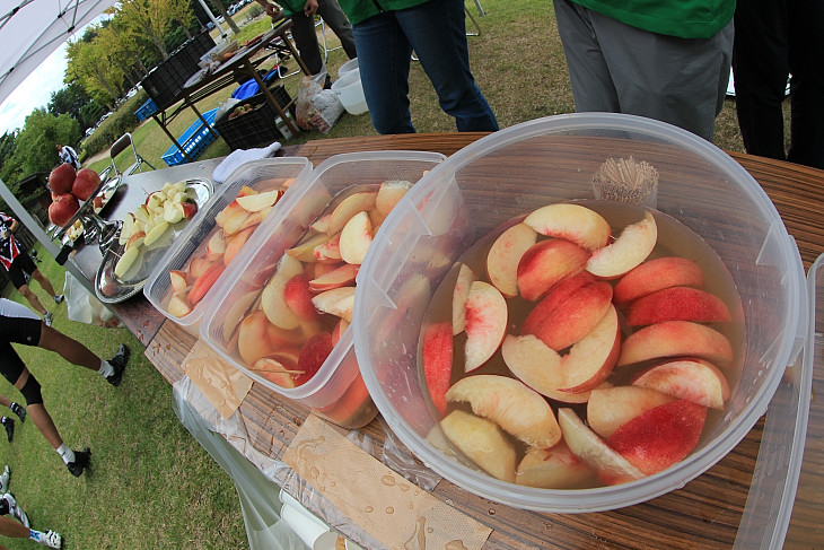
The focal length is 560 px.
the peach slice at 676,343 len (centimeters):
7.8
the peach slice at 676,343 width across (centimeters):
2.5
